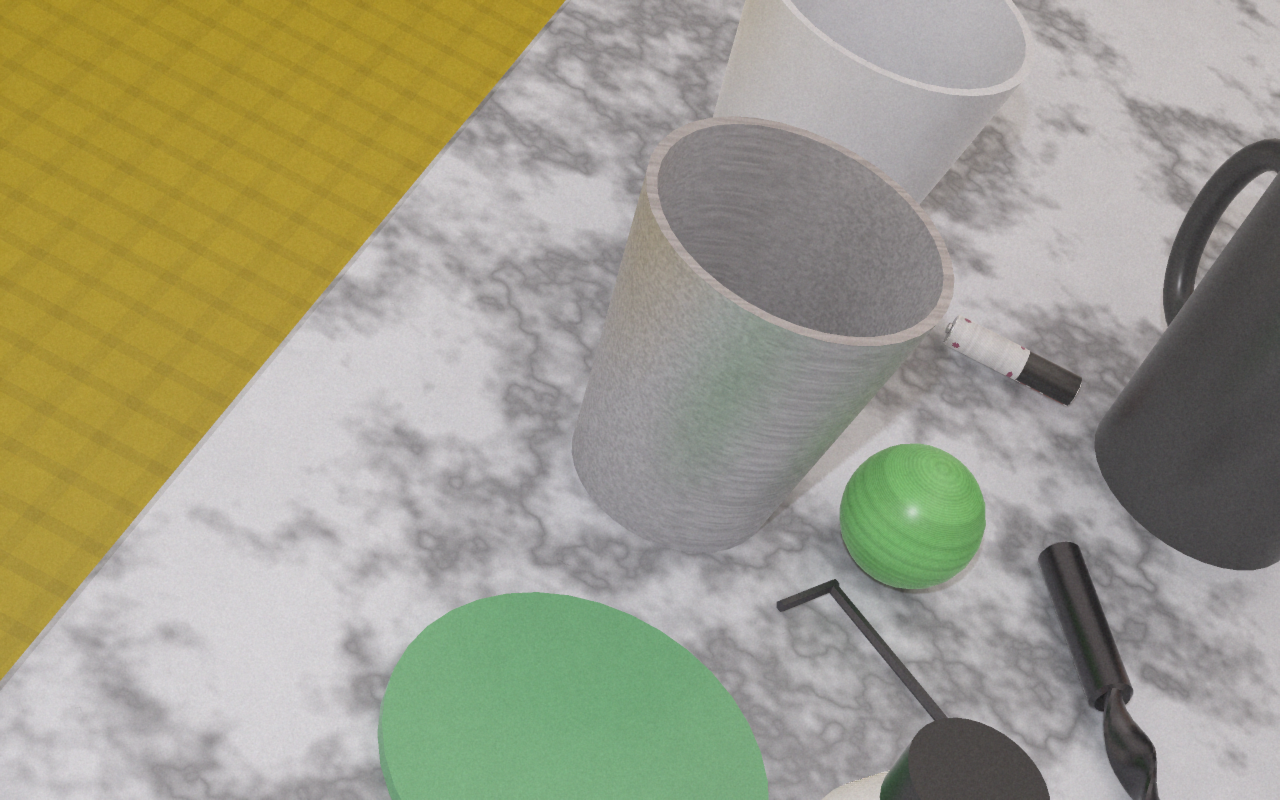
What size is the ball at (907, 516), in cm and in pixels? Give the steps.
Actual size ≈ 3.9 cm
Edges: (839, 516), (985, 516)
Apparent size = 985 - 839 = 146 px
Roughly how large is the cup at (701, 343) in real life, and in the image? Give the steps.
Actual size ≈ 11.4 cm
Edges: (582, 482), (863, 158)
Apparent size = √((863 - 582)² + (482 - 158)²) = 429 px
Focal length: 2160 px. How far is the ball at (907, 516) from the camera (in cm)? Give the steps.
Distance from the camera = focal length × actual size / apparent size = 2160 × 3.9 / 146 = 57.7 cm
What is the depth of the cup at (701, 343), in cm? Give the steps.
Distance from the camera = focal length × actual size / apparent size = 2160 × 11.4 / 429 = 57.4 cm
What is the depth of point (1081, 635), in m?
0.599
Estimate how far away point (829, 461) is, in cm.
62.8
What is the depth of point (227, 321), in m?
1.788
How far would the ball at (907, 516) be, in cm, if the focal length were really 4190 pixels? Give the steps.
Distance from the camera = focal length × actual size / apparent size = 4190 × 3.9 / 146 = 111.9 cm
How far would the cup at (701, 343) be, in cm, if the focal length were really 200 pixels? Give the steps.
Distance from the camera = focal length × actual size / apparent size = 200 × 11.4 / 429 = 5.3 cm
